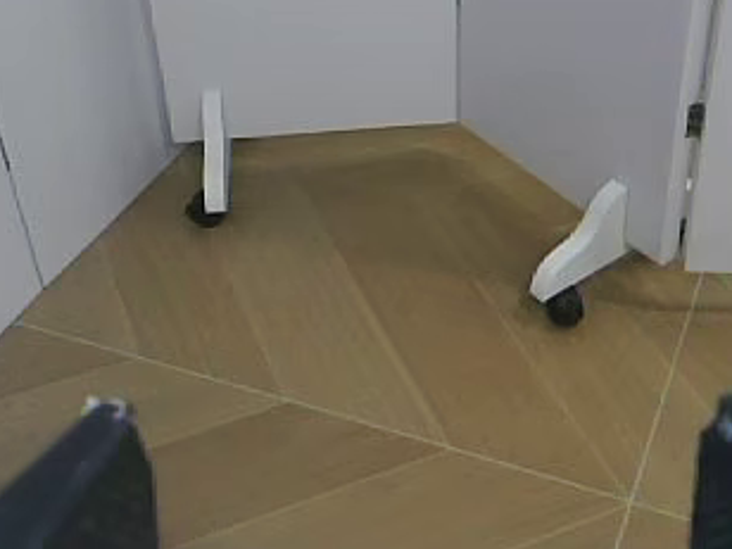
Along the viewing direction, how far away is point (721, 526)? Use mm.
About 110 millimetres.

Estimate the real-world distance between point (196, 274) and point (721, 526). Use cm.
About 140.4 centimetres.

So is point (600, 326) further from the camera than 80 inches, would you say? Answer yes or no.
No.

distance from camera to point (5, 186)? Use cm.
About 136.1 centimetres.

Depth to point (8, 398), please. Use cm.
About 134.6 centimetres.

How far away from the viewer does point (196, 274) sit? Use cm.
About 149.2 centimetres.

